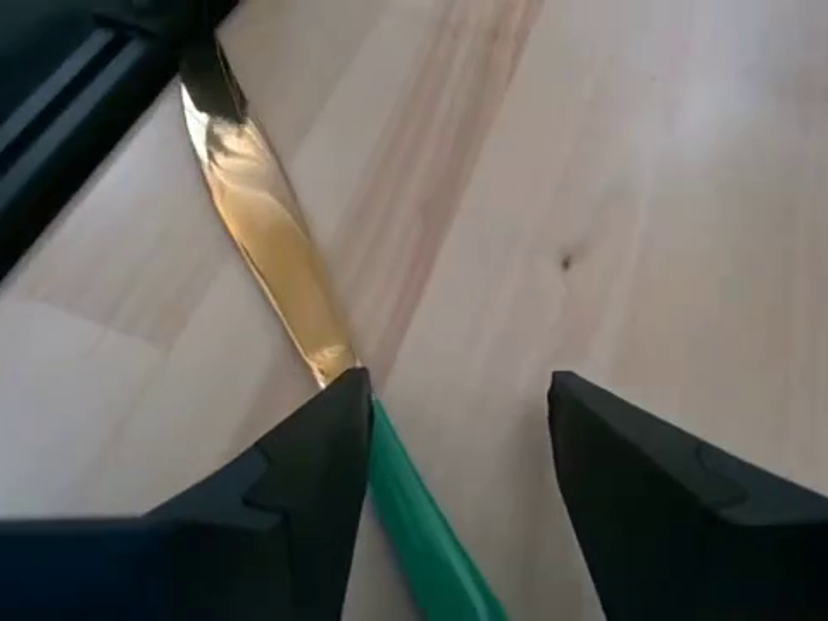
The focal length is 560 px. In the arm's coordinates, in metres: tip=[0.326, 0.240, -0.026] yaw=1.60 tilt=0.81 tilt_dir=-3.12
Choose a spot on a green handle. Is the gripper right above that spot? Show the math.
Green handle: at (416, 520)
Where the gripper would land: (458, 403)
Offset right in the image ≈ -0.009 m
Offset up in the image ≈ -0.023 m
Image right, in the arm's axes = (cos(yaw), sin(yaw)) = (cos(1.60), sin(1.60)) = (-0.029, 1.000)
Image up, in the arm's axes = (-sin(yaw), cos(yaw)) = (-1.000, -0.029)
Move = offset right × image right + offset up × image up = -0.009 × (-0.029, 1.000) + (-0.023) × (-1.000, -0.029) = (0.023, -0.008) m
New position = tip + move = (0.326, 0.240) + (0.023, -0.008) = (0.349, 0.232) m
Distance to move = √(0.023² + (-0.008)²) = 0.024 m
Lined up (within 0.02 m)? 0.024 ≥ 0.02, so no
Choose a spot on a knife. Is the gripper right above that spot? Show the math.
Knife: at (261, 226)
Where the gripper would land: (458, 403)
Offset right in the image ≈ -0.039 m
Offset up in the image ≈ 0.031 m
Image right, in the arm's axes = (cos(yaw), sin(yaw)) = (cos(1.60), sin(1.60)) = (-0.029, 1.000)
Image up, in the arm's axes = (-sin(yaw), cos(yaw)) = (-1.000, -0.029)
Move = offset right × image right + offset up × image up = -0.039 × (-0.029, 1.000) + 0.031 × (-1.000, -0.029) = (-0.030, -0.040) m
New position = tip + move = (0.326, 0.240) + (-0.030, -0.040) = (0.296, 0.200) m
Distance to move = √((-0.030)² + (-0.040)²) = 0.050 m
Lined up (within 0.02 m)? 0.050 ≥ 0.02, so no
